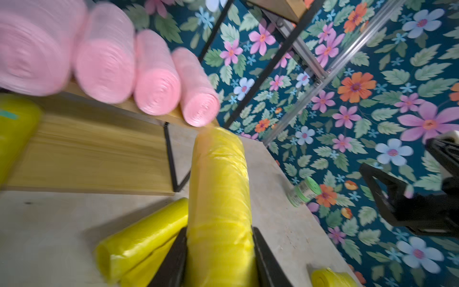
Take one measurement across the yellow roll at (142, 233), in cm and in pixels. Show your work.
Actual span ≈ 4.4 cm
Opposite edges: (134, 223), (154, 249)
Span in pixels = √((154 − 134)² + (249 − 223)²) = 33 px
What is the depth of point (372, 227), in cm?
58.9
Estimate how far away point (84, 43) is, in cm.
12.2
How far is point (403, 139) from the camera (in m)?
0.552
